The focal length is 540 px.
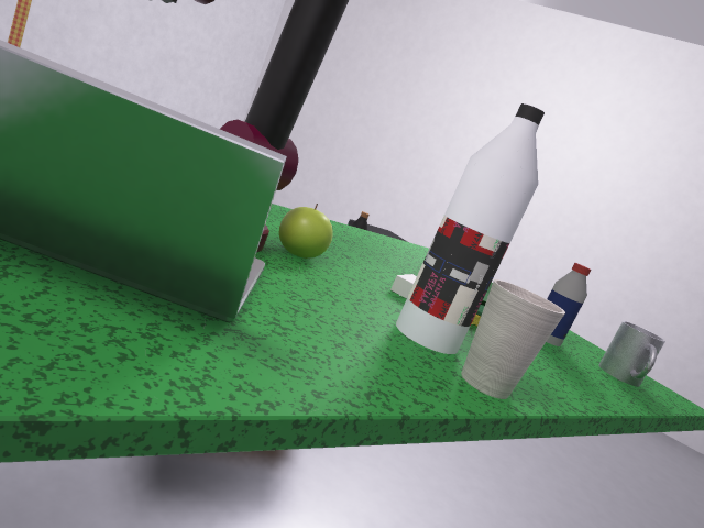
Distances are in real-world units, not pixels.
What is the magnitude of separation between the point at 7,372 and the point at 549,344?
845 mm

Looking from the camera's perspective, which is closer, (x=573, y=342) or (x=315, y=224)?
(x=315, y=224)

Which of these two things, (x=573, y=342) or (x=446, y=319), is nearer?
(x=446, y=319)

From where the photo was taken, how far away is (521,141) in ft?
2.054

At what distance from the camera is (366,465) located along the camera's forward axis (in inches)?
76.66

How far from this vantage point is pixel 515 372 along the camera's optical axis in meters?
0.583

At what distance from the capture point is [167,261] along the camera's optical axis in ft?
1.505

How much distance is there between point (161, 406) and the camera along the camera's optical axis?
0.341 metres

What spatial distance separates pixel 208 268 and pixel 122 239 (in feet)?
0.245

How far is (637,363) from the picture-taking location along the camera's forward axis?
2.941 feet

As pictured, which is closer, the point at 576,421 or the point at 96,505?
the point at 576,421

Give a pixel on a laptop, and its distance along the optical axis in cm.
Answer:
[130, 187], 40.9 cm

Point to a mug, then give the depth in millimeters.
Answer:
[631,353], 898 millimeters

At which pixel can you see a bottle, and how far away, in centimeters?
(473, 237), 63.3 centimeters

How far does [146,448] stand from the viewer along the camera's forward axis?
1.094 ft

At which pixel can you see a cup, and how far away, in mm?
[508,338], 571 mm

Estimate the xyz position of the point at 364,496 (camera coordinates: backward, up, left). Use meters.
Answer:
(-1.773, -0.766, -0.042)

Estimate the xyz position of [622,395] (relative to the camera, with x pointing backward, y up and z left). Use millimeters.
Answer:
(-818, -200, -410)

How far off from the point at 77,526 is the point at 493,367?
1143 mm

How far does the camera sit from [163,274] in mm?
472

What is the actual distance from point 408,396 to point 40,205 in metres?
0.359
